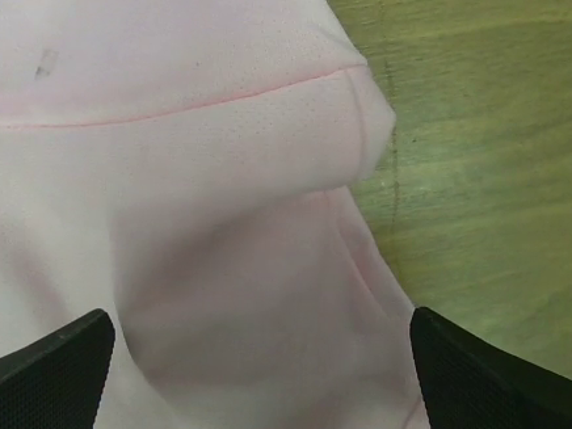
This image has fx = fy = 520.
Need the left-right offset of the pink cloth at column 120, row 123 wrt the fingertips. 4.1 cm to the left.
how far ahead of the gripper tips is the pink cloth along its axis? Roughly 4.7 cm.
